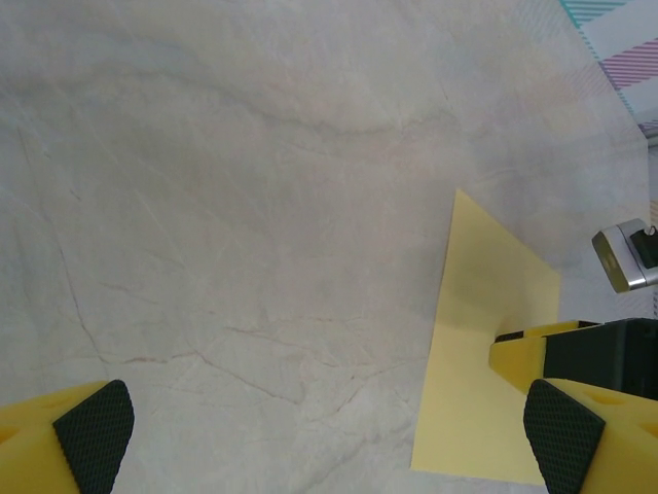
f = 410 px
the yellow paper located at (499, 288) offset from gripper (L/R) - 14.5 cm to the right
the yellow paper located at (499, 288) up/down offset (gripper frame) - 10.3 cm down
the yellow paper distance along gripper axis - 21.6 cm
